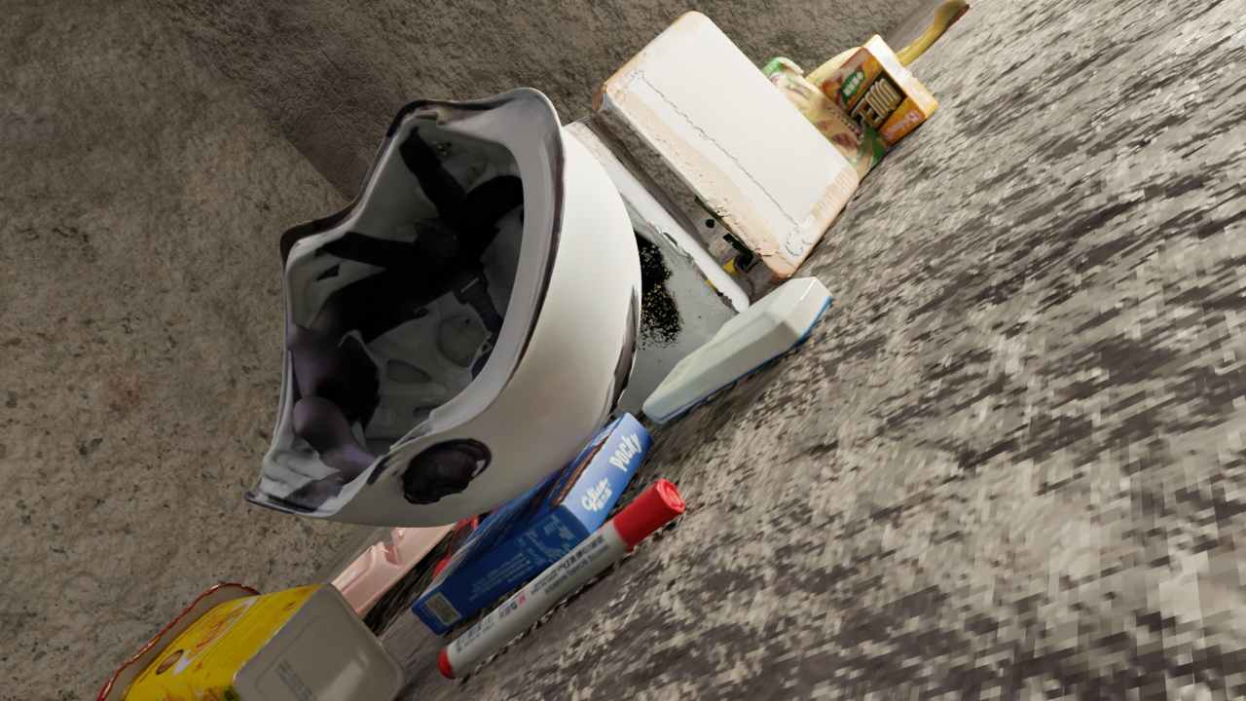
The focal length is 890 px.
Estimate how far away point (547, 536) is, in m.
0.492
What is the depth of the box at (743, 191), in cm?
60.7
